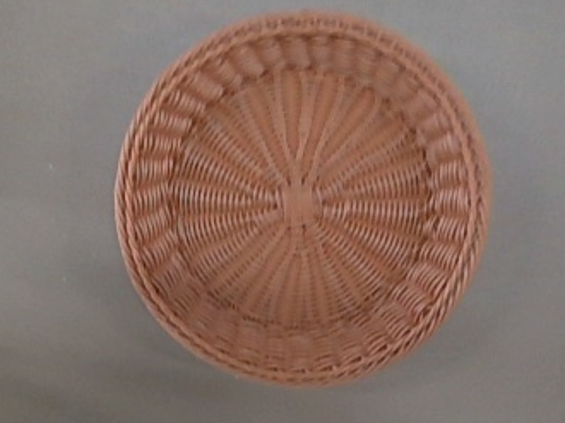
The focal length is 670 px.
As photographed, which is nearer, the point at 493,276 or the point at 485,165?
the point at 485,165

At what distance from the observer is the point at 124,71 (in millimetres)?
572

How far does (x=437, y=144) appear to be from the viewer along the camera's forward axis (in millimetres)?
546

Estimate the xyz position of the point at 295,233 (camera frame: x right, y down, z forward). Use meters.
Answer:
(0.011, 0.020, 0.571)

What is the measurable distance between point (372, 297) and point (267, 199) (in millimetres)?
123

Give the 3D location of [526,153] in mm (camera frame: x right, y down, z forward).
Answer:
(204, -47, 572)

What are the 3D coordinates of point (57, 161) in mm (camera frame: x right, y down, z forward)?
(-196, -42, 580)

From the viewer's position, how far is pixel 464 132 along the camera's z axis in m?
0.520

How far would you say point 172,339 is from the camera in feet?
1.945

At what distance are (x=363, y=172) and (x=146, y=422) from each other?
0.303 metres

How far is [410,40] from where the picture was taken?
1.854 ft

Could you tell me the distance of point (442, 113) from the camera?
0.525 metres

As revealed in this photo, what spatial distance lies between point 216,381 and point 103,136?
239mm

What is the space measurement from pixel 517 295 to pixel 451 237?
3.90 inches

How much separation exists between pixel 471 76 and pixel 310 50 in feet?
0.450

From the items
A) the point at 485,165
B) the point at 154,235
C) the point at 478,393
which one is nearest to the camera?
the point at 485,165

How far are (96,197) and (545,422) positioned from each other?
45.2 centimetres

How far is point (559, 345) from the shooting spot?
0.588 metres

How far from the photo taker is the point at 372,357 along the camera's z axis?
1.776ft

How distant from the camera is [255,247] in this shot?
573mm

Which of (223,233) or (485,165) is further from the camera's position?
(223,233)

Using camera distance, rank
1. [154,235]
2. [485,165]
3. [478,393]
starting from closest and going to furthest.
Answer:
[485,165]
[154,235]
[478,393]
